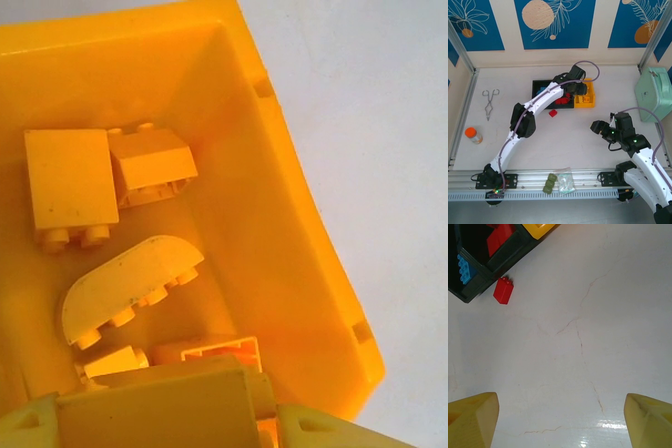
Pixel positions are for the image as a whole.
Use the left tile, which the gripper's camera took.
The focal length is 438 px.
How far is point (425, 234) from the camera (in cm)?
26.0
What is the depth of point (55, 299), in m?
0.186
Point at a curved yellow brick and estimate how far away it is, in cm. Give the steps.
Position in the image: (131, 288)
Edges: (60, 327), (190, 244)
Apparent span = sqrt((190 - 60)^2 + (327 - 244)^2) = 154 px
Actual span ≈ 6.0 cm
Distance = focal length * actual span / apparent span = 438 * 6.0 / 154 = 17.1 cm
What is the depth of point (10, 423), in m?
0.081
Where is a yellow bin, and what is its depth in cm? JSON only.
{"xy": [292, 222], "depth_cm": 14.8}
